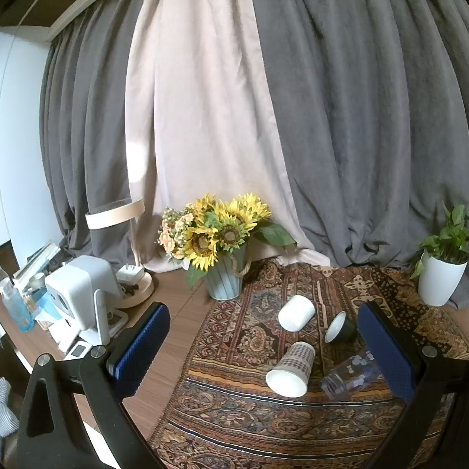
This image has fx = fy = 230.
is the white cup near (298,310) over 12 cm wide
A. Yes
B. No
B

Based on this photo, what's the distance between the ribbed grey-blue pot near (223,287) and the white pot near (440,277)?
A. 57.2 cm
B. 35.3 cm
A

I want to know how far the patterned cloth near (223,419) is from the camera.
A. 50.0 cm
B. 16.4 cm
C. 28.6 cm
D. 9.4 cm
C

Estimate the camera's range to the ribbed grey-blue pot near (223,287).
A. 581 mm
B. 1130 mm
A

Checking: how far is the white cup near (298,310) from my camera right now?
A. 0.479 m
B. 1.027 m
A

